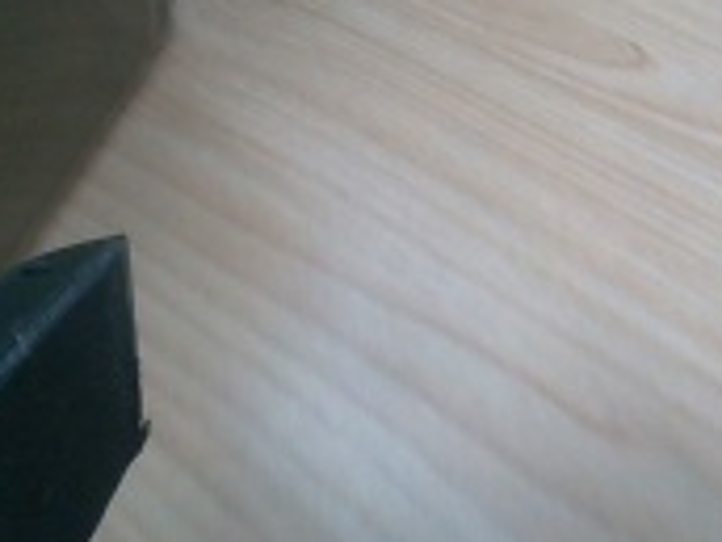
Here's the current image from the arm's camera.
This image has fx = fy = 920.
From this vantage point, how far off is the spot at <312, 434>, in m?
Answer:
0.163 meters.
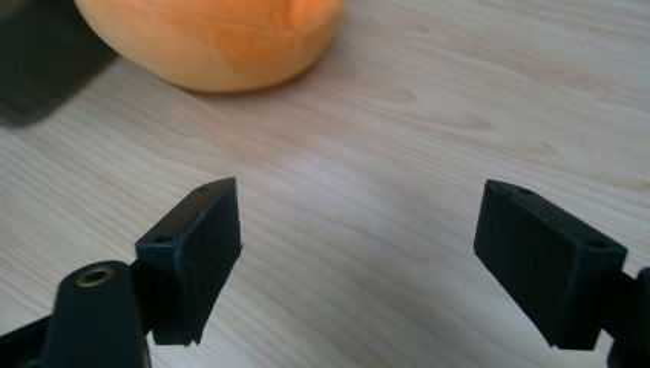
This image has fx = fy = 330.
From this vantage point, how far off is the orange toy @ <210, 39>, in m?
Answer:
0.164 meters.
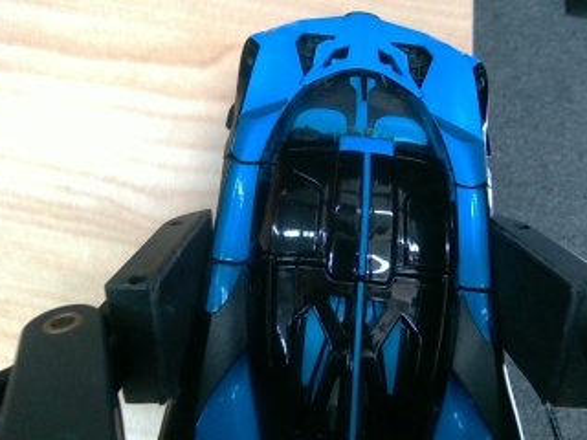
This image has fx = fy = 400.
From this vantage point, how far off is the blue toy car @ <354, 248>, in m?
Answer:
0.080 meters.
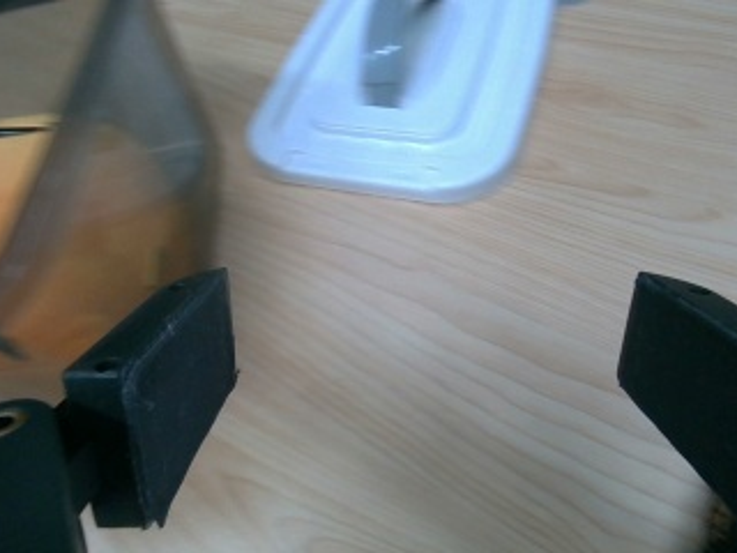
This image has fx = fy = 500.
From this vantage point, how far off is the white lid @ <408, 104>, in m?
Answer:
0.308 meters.
